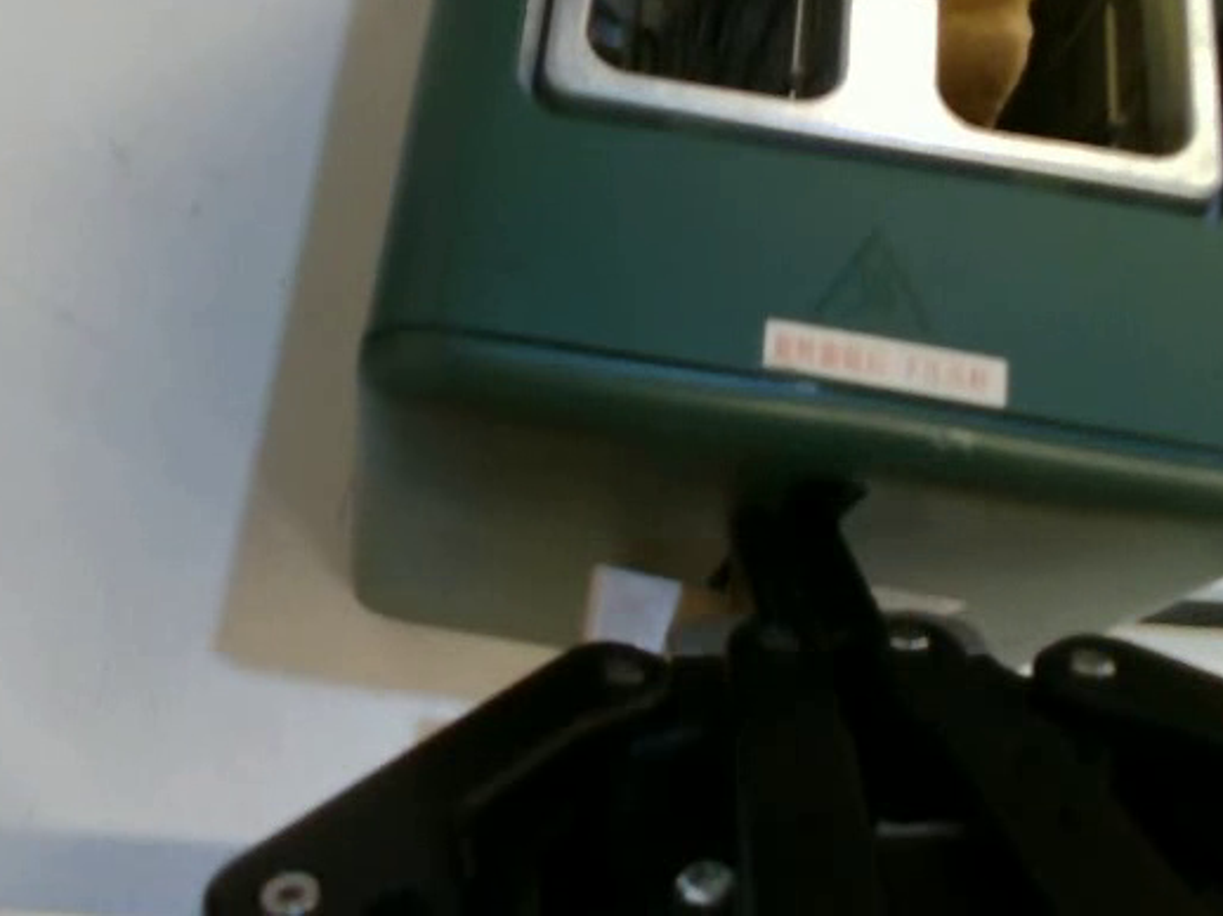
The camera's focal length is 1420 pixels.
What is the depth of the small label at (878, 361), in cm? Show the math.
Physical size ≈ 3.0 cm
Opposite edges: (764, 341), (1006, 385)
Apparent size = √((1006 − 764)² + (385 − 341)²) = 246 px
Distance from the camera = focal length × physical size / apparent size = 1420 × 3.0 / 246 = 17.3 cm
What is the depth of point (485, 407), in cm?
17.0
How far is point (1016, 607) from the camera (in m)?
0.22
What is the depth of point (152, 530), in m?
0.32
